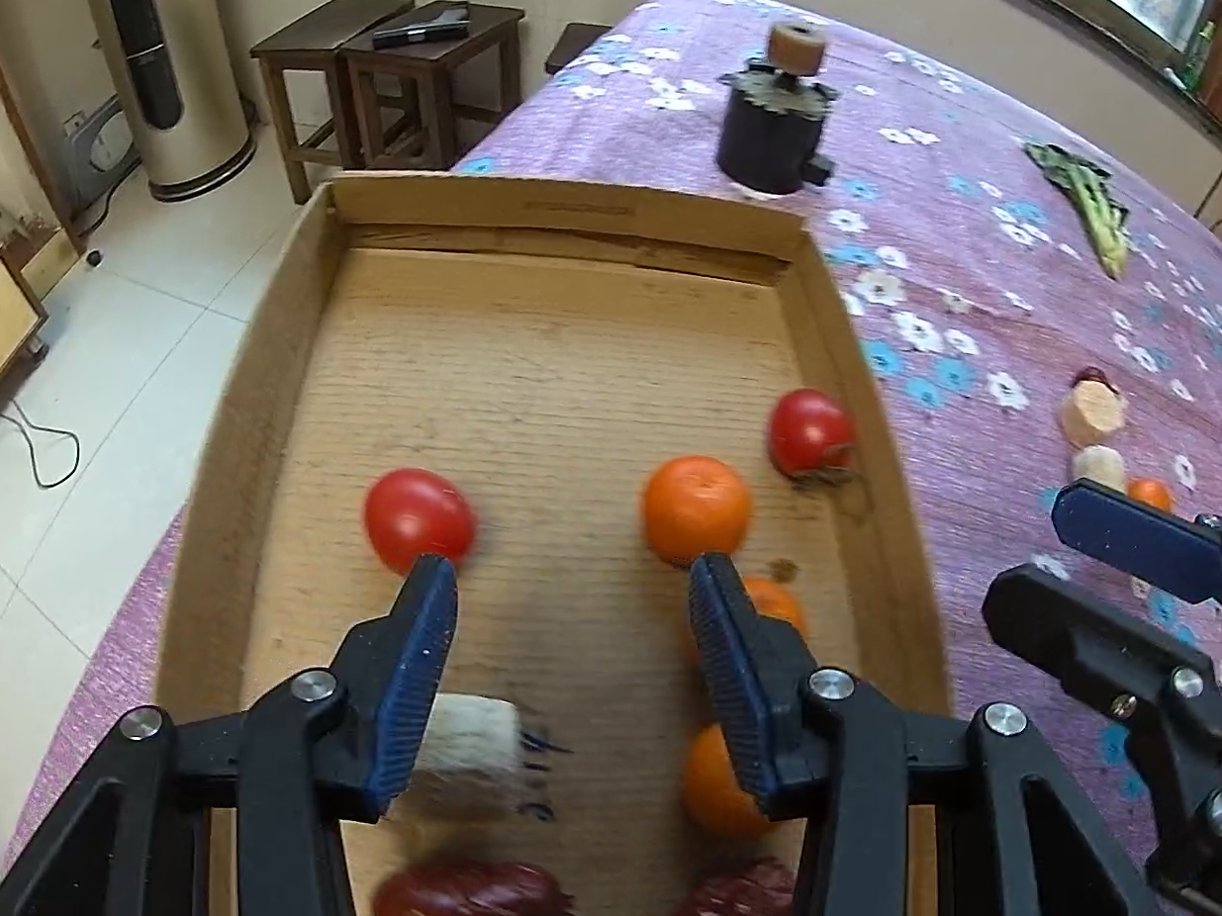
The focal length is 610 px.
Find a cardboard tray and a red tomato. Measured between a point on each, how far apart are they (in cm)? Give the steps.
Cardboard tray: at (532, 340), depth ~ 22.8 cm
Red tomato: at (417, 510), depth ~ 15.7 cm
Offset in the image plane ~ 5.9 cm
Depth offset = 22.8 - 15.7 = 7.1 cm
Straight-line distance = sqrt(offset in the image plane**2 + depth offset**2) = sqrt(5.9**2 + 7.1**2) = 9.2 cm
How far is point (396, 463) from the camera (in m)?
0.19
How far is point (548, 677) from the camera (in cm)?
16.0
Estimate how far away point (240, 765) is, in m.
0.06
